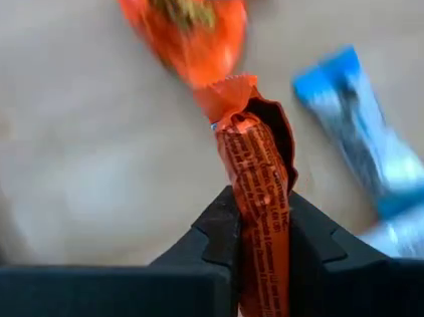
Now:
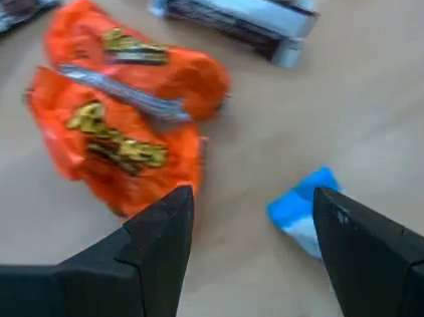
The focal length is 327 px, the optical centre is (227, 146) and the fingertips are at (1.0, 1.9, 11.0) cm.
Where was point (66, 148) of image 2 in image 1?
out of view
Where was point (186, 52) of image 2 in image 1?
out of view
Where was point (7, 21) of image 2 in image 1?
out of view
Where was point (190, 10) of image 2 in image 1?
out of view
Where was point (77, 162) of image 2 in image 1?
[141, 8]
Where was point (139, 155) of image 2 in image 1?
[193, 14]
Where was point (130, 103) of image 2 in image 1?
out of view
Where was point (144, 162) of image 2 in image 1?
[197, 20]
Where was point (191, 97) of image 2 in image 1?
out of view
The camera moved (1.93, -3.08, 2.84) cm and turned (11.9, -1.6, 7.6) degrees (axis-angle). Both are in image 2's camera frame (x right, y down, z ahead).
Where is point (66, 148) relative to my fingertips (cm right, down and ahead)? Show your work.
Match in image 1: out of view, so can't triangulate
Estimated depth ≈ 12.7 cm
Right of the camera = (x - centre x) * depth / focal length = (66 - 227) * 12.7 / 327 = -6.3 cm
Down from the camera = (y - centre y) * depth / focal length = (148 - 146) * 12.7 / 327 = 0.1 cm
From the fingertips = (right, down, depth) - fingertips = (-6.3, 0.1, 12.7) - (1.0, 1.9, 11.0) = (-7.3, -1.8, 1.7) cm
Would closing now pinch that exact spot? no
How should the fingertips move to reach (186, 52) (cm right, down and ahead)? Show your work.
Match in image 1: out of view, so can't triangulate
Estimated depth ≈ 13.5 cm
Right of the camera = (x - centre x) * depth / focal length = (186 - 227) * 13.5 / 327 = -1.7 cm
Down from the camera = (y - centre y) * depth / focal length = (52 - 146) * 13.5 / 327 = -3.9 cm
From the fingertips = (right, down, depth) - fingertips = (-1.7, -3.9, 13.5) - (1.0, 1.9, 11.0) = (-2.7, -5.8, 2.5) cm
Would closing now pinch that exact spot? no
